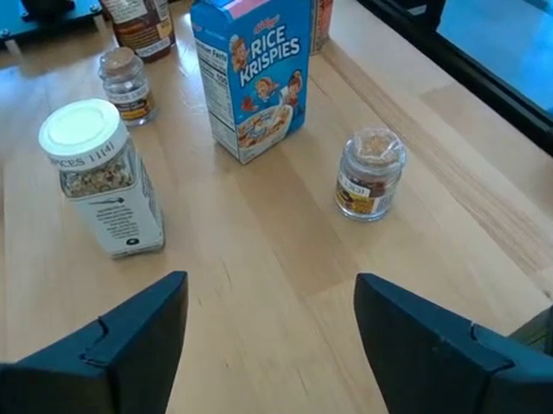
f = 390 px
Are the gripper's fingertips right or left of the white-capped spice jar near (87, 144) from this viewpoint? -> Right
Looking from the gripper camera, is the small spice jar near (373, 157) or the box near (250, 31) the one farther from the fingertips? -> The box
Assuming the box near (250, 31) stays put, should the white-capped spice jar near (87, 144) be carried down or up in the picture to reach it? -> Up
